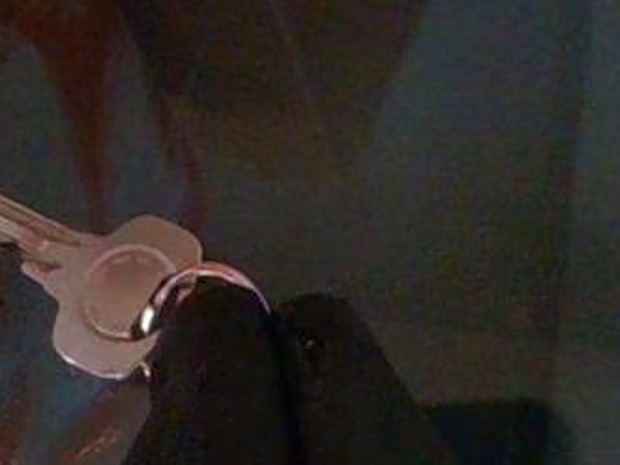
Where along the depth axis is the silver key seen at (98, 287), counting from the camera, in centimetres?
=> 10.5 centimetres
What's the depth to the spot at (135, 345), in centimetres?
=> 10.0 centimetres
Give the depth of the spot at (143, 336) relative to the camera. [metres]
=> 0.101 metres
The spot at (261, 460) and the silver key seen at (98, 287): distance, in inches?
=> 2.0 inches
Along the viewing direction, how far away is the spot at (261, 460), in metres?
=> 0.064 metres
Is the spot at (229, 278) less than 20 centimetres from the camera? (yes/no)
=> yes
